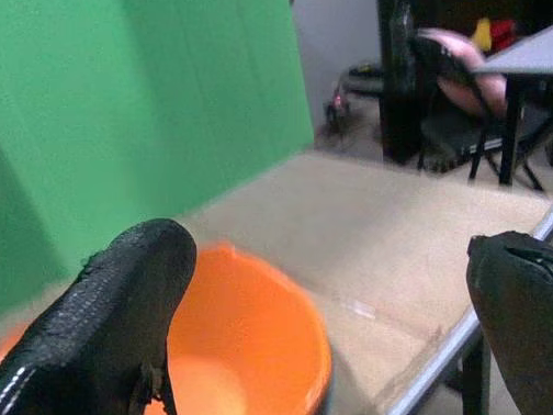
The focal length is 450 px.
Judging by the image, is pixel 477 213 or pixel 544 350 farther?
pixel 477 213

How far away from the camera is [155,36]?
455 mm

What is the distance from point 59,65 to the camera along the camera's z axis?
406 mm

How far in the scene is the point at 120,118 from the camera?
0.449 m

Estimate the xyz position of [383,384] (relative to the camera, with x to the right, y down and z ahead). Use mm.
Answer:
(67, 112, 278)

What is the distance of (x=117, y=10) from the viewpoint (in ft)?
1.404

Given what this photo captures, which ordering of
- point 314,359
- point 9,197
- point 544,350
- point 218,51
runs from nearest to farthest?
1. point 544,350
2. point 314,359
3. point 9,197
4. point 218,51

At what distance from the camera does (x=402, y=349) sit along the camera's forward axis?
0.978ft

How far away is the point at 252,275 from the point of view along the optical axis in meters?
0.305

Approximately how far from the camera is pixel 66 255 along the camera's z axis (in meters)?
0.443

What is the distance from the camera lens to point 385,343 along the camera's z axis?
0.306 meters

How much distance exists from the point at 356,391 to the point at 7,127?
0.353m

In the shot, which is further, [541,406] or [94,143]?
[94,143]

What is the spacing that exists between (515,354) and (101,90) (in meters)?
0.433

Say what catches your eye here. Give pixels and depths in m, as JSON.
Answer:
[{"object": "orange bowl", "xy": [222, 388], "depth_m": 0.290}]

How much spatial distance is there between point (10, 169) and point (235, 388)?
278 millimetres

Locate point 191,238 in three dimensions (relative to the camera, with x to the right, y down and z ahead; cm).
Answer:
(-1.9, 0.7, 10.1)

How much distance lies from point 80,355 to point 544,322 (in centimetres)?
7.0
